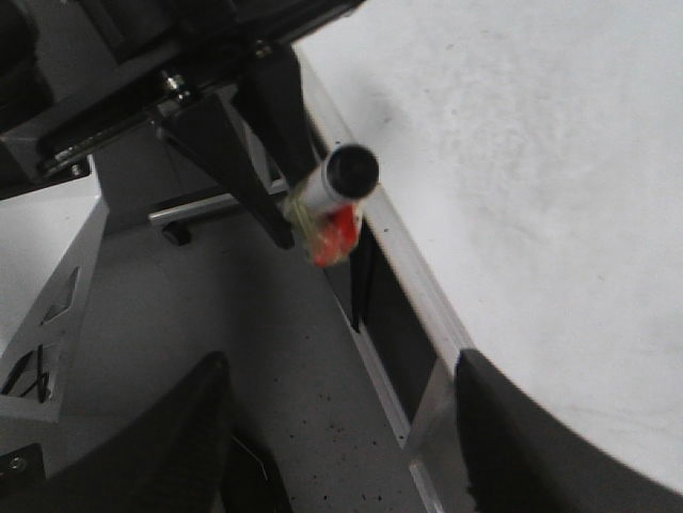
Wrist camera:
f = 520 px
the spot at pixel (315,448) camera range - 105.8cm.
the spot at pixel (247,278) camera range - 126.5cm.
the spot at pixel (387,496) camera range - 100.4cm.
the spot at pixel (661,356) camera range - 20.5cm.
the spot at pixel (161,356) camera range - 119.2cm.
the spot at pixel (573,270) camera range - 23.3cm.
